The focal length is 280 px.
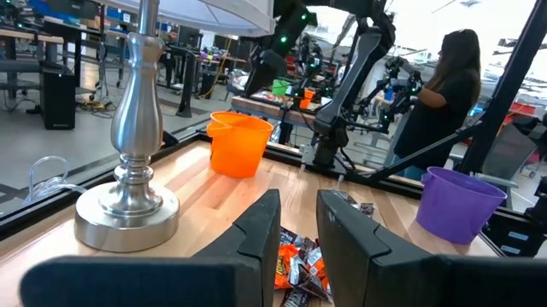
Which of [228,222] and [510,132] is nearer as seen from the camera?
[228,222]

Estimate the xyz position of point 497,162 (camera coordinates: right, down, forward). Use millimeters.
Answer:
(2816, 83, 3482)

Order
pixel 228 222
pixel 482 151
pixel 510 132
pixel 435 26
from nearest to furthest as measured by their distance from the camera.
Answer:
pixel 228 222 < pixel 482 151 < pixel 510 132 < pixel 435 26

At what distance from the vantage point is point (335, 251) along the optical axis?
8.1 cm

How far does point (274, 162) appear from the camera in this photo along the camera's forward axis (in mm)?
800

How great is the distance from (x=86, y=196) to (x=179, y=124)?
421.9 centimetres

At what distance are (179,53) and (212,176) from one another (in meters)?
4.93

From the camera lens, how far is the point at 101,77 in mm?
4559

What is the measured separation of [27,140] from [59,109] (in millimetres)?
492

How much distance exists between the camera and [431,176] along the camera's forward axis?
58.7 cm

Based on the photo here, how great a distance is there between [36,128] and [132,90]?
11.790ft

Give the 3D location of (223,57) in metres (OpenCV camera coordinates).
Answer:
(-1.009, -1.911, 5.354)

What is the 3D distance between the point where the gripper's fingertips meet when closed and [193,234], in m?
0.33

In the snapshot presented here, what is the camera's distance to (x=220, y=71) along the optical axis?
5657 mm

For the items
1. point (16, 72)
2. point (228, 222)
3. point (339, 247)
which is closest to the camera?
point (339, 247)

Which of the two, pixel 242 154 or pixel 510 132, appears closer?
pixel 242 154

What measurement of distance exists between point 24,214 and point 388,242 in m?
0.45

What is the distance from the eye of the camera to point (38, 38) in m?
2.97

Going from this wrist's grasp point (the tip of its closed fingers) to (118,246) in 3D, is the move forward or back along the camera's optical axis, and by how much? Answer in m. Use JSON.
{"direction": "forward", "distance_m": 0.223}

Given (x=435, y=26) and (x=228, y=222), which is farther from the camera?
(x=435, y=26)

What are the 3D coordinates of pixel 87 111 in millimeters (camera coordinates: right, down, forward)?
(-2678, -638, 3908)

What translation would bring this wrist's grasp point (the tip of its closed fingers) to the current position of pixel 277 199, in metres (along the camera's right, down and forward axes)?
(-0.010, -0.004, -0.015)

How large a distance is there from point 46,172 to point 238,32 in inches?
96.38

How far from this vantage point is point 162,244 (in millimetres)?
365

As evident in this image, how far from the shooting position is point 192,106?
5427 mm

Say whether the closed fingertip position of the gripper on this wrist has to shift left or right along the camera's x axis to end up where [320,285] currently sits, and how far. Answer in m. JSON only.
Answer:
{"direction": "right", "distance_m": 0.046}

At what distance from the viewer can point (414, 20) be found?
15.449 feet
